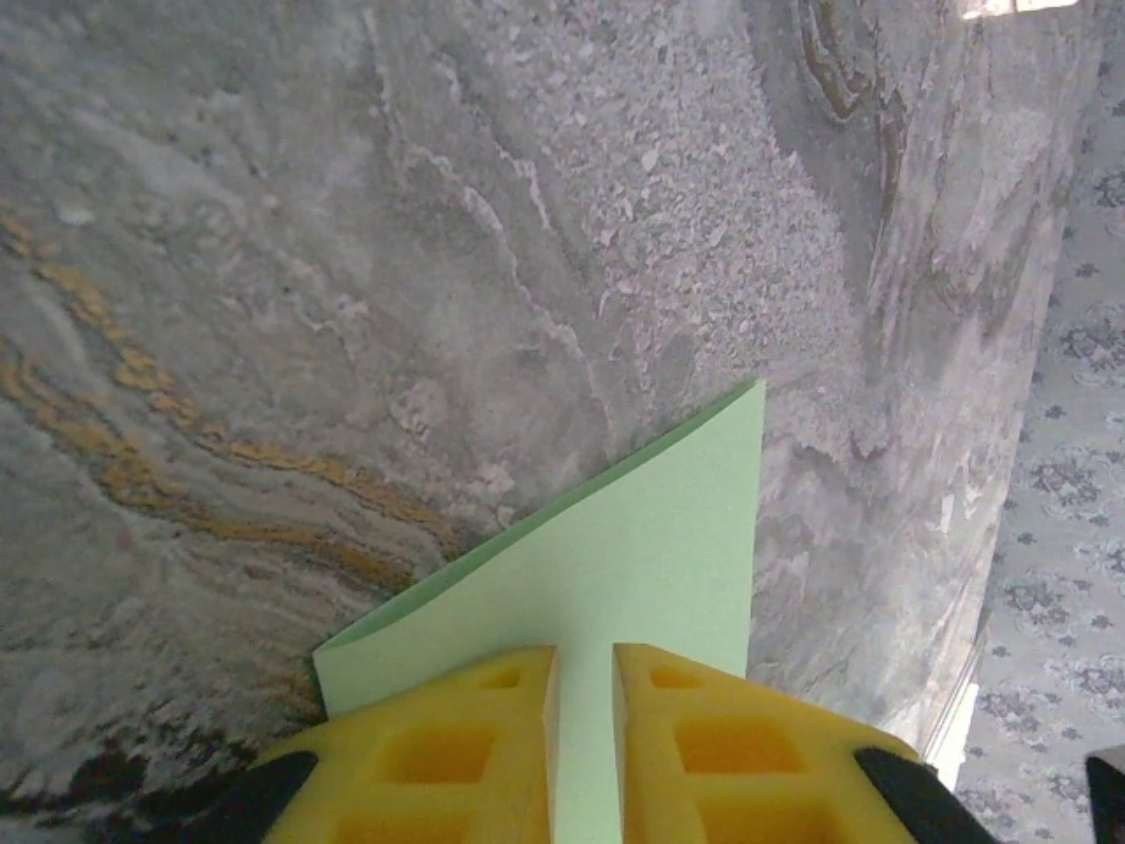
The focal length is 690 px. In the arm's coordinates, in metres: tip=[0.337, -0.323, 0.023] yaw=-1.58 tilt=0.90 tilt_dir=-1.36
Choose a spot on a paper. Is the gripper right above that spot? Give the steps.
Paper: pixel (638, 558)
Where the gripper would land: (536, 659)
Offset right in the picture ≈ 0.023 m
Offset up in the picture ≈ 0.007 m
Picture right, in the arm's axes = (cos(yaw), sin(yaw)) = (cos(-1.58), sin(-1.58)) = (-0.009, -1.000)
Picture up, in the arm's axes = (-sin(yaw), cos(yaw)) = (1.000, -0.009)
Move = offset right * picture right + offset up * picture up = 0.023 * (-0.009, -1.000) + 0.007 * (1.000, -0.009) = (0.007, -0.023) m
Goal = tip + move = (0.337, -0.323) + (0.007, -0.023) = (0.344, -0.346) m
Length of the move = sqrt(0.007^2 + (-0.023)^2) = 0.024 m
Lined up (within 0.02 m)? 0.024 >= 0.02, so no
